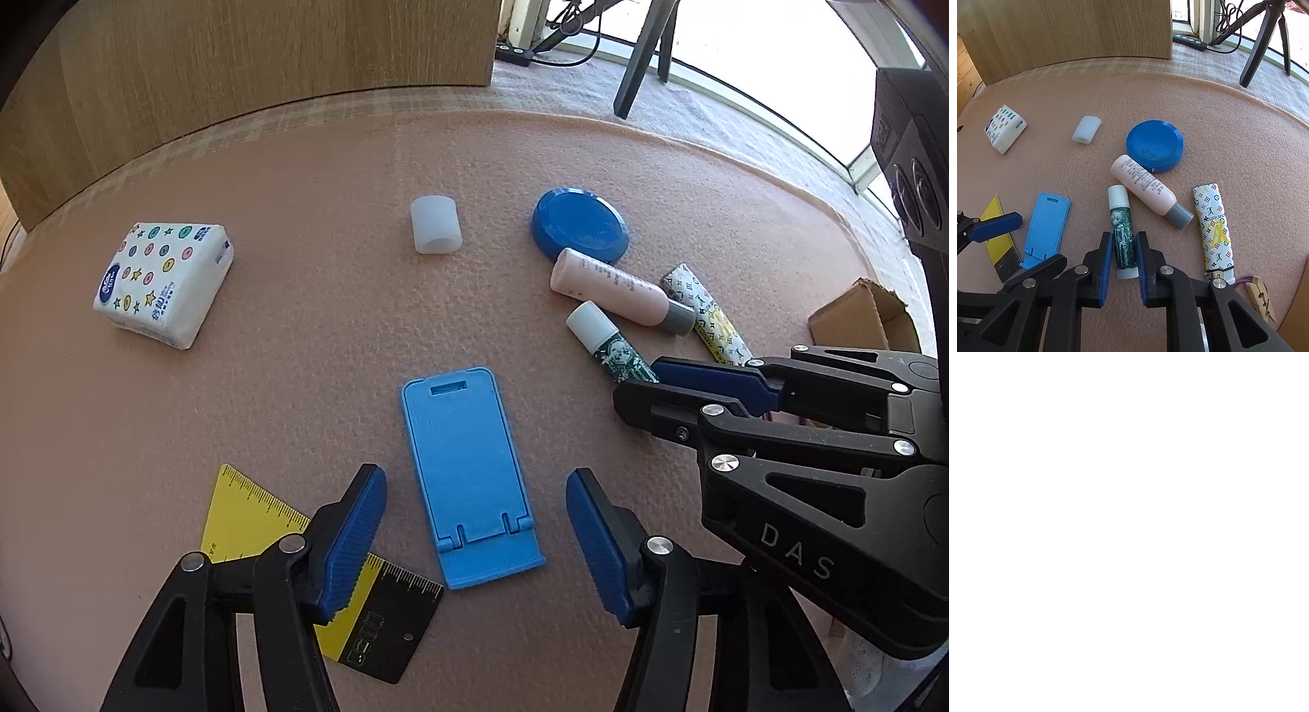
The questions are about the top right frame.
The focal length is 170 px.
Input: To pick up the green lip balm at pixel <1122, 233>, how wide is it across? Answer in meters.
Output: 0.015 m
